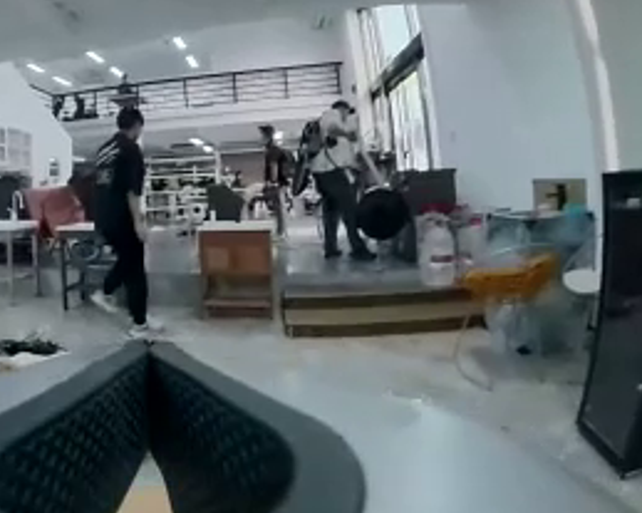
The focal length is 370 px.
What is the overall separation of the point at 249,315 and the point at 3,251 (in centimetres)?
292.4

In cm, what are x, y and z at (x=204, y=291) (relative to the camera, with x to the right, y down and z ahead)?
(-97.1, 32.5, 320.3)

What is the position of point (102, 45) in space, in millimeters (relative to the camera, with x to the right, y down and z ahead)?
(-2049, -2090, 2869)

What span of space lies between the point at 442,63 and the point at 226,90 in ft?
10.74

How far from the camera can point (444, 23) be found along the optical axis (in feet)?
12.97

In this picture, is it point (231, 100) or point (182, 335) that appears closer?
point (182, 335)

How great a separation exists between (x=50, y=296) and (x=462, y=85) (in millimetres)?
4946

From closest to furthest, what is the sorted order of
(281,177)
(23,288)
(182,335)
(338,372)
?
1. (338,372)
2. (182,335)
3. (23,288)
4. (281,177)

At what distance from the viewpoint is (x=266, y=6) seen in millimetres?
2995

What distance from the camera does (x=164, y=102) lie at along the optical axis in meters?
5.39

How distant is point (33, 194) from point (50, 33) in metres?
1.84

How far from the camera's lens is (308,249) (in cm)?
498.9

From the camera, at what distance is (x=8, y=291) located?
3199 millimetres

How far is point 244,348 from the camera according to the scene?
8.715 ft

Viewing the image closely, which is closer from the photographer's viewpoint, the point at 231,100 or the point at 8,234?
the point at 8,234

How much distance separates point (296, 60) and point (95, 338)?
17.308 feet

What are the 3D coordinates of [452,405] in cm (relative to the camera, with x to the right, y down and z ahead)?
(69.3, 75.6, 206.5)

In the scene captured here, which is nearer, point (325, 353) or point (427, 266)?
point (325, 353)

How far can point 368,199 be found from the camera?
3.96 metres

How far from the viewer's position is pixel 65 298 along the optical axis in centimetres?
299.0

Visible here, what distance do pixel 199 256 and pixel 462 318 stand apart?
2091 millimetres

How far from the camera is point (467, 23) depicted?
352.8cm

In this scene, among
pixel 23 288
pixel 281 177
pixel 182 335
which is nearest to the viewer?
pixel 182 335
